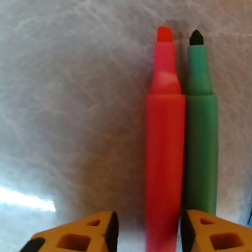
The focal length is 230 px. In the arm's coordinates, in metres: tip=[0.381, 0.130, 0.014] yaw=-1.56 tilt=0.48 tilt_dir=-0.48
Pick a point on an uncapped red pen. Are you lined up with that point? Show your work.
Uncapped red pen: at (164, 151)
Going straight down, the gripper lands at: (148, 212)
Gap right in the image ≈ 0.003 m
Gap up in the image ≈ 0.031 m
Image right, in the arm's axes = (cos(yaw), sin(yaw)) = (cos(-1.56), sin(-1.56)) = (0.011, -1.000)
Image up, in the arm's axes = (-sin(yaw), cos(yaw)) = (1.000, 0.011)
Move = gap right · image right + gap up · image up = 0.003 · (0.011, -1.000) + 0.031 · (1.000, 0.011) = (0.031, -0.003) m
Goal = tip + move = (0.381, 0.130) + (0.031, -0.003) = (0.412, 0.127) m
Distance to move = √(0.031² + (-0.003)²) = 0.031 m
Lined up (within 0.02 m)? 0.031 ≥ 0.02, so no
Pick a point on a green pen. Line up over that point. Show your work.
Green pen: at (201, 134)
Going straight down, the gripper lands at: (148, 212)
Gap right in the image ≈ 0.019 m
Gap up in the image ≈ 0.036 m
Image right, in the arm's axes = (cos(yaw), sin(yaw)) = (cos(-1.56), sin(-1.56)) = (0.011, -1.000)
Image up, in the arm's axes = (-sin(yaw), cos(yaw)) = (1.000, 0.011)
Move = gap right · image right + gap up · image up = 0.019 · (0.011, -1.000) + 0.036 · (1.000, 0.011) = (0.036, -0.019) m
Goal = tip + move = (0.381, 0.130) + (0.036, -0.019) = (0.417, 0.111) m
Distance to move = √(0.036² + (-0.019)²) = 0.041 m
Lined up to begin with (within 0.02 m)? 0.041 ≥ 0.02, so no
